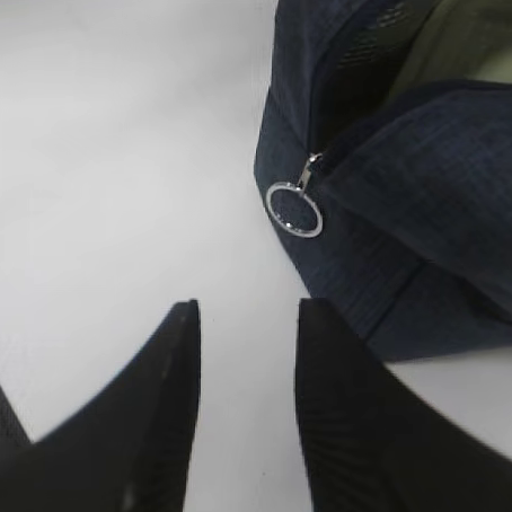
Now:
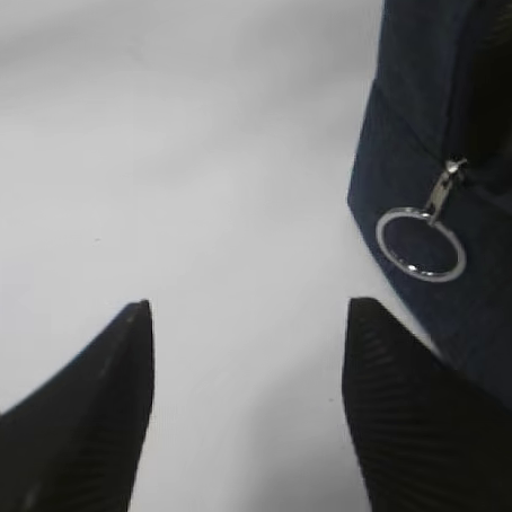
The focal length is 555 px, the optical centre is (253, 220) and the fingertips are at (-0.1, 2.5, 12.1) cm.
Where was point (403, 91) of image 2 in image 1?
[285, 100]
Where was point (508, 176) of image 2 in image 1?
[336, 178]
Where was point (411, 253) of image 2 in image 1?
[289, 215]
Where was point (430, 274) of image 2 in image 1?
[300, 231]
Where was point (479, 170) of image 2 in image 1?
[331, 167]
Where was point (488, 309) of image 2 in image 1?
[335, 257]
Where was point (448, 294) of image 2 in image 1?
[313, 246]
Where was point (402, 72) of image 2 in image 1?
[284, 88]
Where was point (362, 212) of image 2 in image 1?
[262, 183]
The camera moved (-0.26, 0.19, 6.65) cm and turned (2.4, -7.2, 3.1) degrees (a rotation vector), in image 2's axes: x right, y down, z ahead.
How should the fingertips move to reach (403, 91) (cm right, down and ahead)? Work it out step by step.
Match in image 1: (285, 100)
Lens distortion: small
Without the rotation = (285, 100) rotated by (-2.4, 7.2, -3.1) degrees = (349, 119)
Shift in x = 349 - 403 = -54 px
Pixels from centre = 349 - 253 = 96 px
Depth = (focal length * move right - pixels from centre * move ahead) / shift = (555 * (-0.26) - 96 * 6.65) / (-54) = (-144.3 - 638.4) / (-54) = -782.7 / (-54) = 14.5 cm
Right of the camera = (x - centre x) * depth / focal length = (403 - 253) * 14.5 / 555 = 3.9 cm
Down from the camera = (y - centre y) * depth / focal length = (91 - 220) * 14.5 / 555 = -3.4 cm
From the fingertips = (right, down, depth) - fingertips = (3.9, -3.4, 14.5) - (-0.1, 2.5, 12.1) = (4.0, -5.9, 2.4) cm
Between the fingers? no
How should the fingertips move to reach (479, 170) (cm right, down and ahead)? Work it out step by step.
Match in image 1: (331, 167)
Lens distortion: small
Without the rotation = (331, 167) rotated by (-2.4, 7.2, -3.1) degrees = (401, 183)
Shift in x = 401 - 479 = -78 px
Pixels from centre = 401 - 253 = 148 px
Depth = (focal length * move right - pixels from centre * move ahead) / shift = (555 * (-0.26) - 148 * 6.65) / (-78) = (-144.3 - 984.2) / (-78) = -1128.5 / (-78) = 14.5 cm
Right of the camera = (x - centre x) * depth / focal length = (479 - 253) * 14.5 / 555 = 5.9 cm
Down from the camera = (y - centre y) * depth / focal length = (170 - 220) * 14.5 / 555 = -1.3 cm
From the fingertips = (right, down, depth) - fingertips = (5.9, -1.3, 14.5) - (-0.1, 2.5, 12.1) = (6.0, -3.8, 2.4) cm
Between the fingers? no
